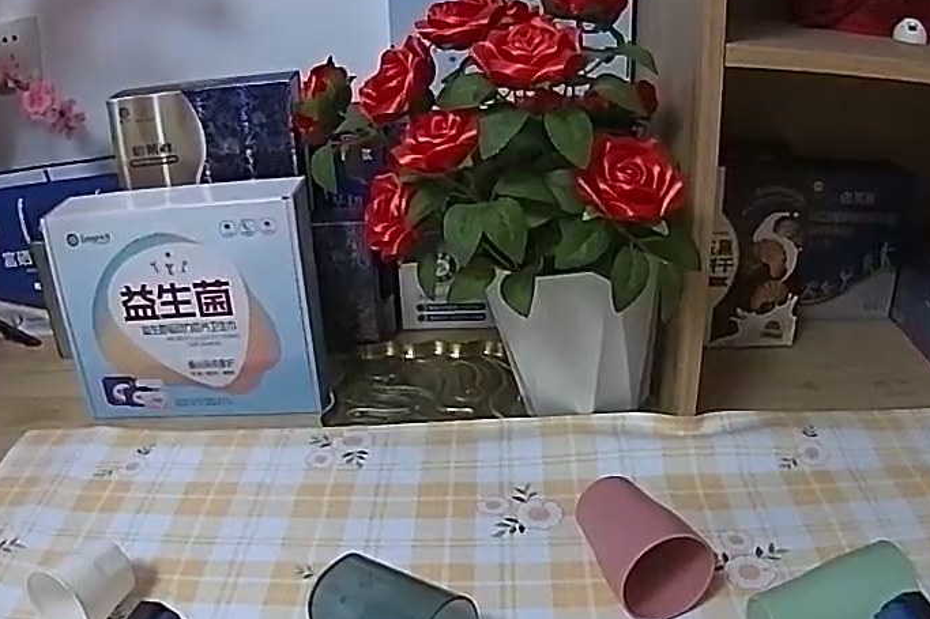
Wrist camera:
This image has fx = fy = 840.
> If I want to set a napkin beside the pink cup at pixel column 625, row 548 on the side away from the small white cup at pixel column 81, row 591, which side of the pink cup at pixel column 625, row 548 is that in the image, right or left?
right
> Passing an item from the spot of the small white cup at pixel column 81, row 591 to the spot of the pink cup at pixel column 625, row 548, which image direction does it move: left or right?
right
